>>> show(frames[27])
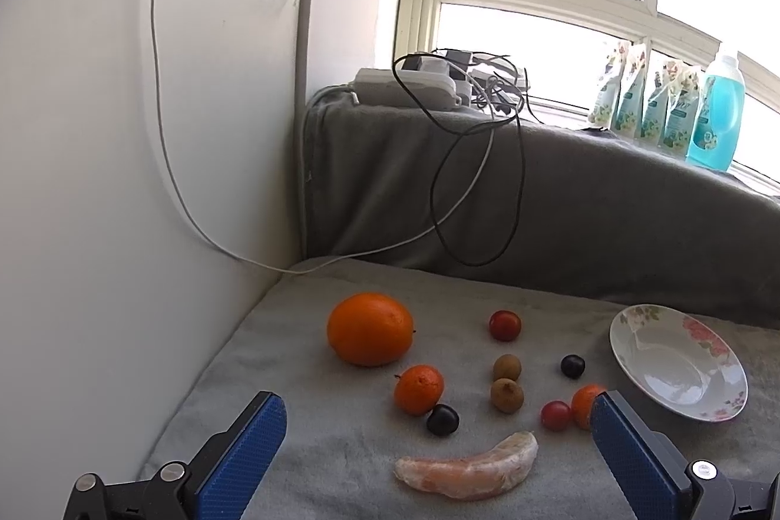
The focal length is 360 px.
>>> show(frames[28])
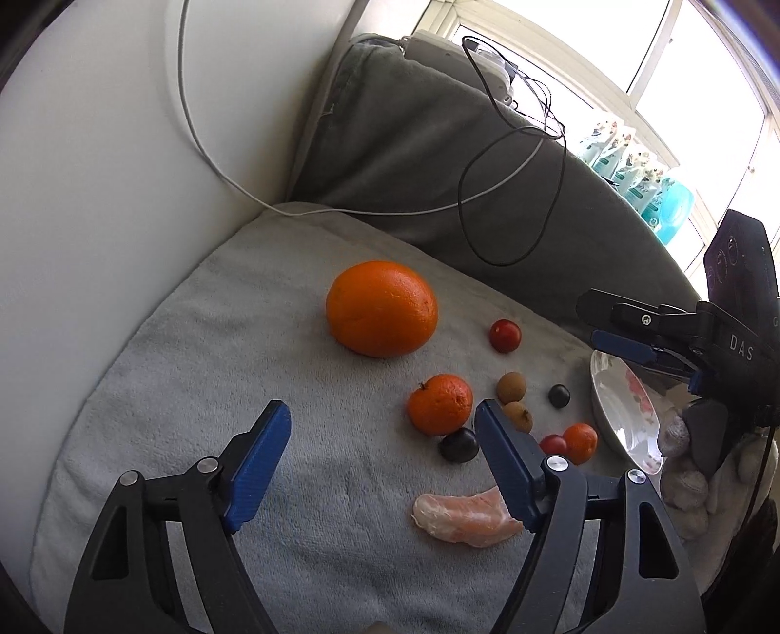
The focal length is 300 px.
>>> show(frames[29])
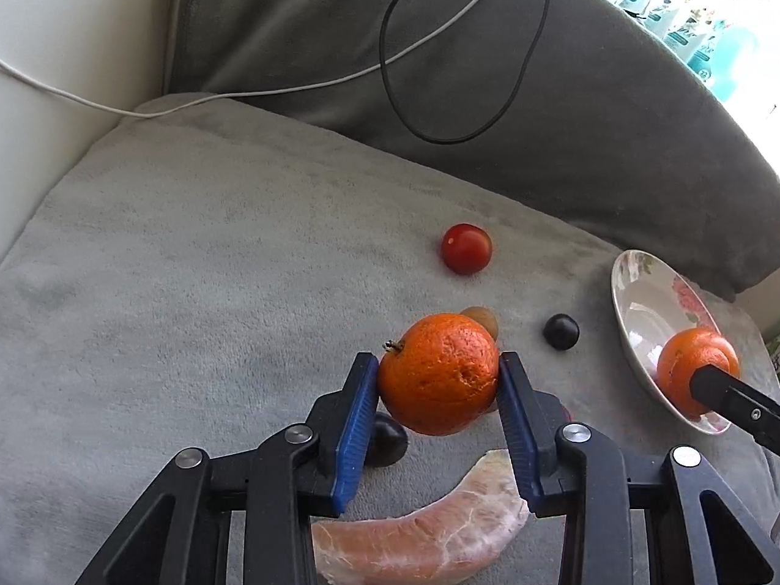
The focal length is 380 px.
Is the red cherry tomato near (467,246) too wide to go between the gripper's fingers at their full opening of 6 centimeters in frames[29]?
no
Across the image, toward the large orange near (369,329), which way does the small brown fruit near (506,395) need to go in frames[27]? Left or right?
left
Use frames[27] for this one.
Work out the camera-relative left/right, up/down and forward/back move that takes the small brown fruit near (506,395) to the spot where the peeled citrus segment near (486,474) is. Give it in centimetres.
2.3 centimeters to the left; 3.5 centimeters down; 6.8 centimeters back
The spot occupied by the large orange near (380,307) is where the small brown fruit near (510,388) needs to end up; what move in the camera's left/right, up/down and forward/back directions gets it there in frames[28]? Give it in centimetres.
10.4 centimeters to the left; 6.2 centimeters up; 4.7 centimeters back
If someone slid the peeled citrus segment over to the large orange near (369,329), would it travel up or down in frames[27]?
up
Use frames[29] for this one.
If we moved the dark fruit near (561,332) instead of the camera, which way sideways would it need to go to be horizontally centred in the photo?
left
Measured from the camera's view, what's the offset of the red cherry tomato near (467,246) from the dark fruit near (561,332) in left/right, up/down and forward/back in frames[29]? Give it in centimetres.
6.0 centimeters to the left; 5.3 centimeters up; 0.3 centimeters forward
